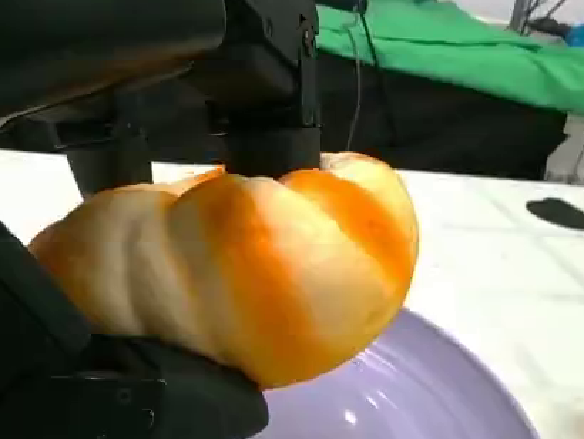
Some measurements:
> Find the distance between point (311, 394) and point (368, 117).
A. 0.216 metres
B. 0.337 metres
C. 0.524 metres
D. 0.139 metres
C
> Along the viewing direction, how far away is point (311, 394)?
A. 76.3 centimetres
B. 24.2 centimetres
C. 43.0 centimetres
B
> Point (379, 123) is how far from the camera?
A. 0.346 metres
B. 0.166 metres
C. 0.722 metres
C
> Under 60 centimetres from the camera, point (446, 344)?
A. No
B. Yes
B
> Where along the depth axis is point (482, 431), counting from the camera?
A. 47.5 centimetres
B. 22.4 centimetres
B
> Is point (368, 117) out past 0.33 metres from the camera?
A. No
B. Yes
B
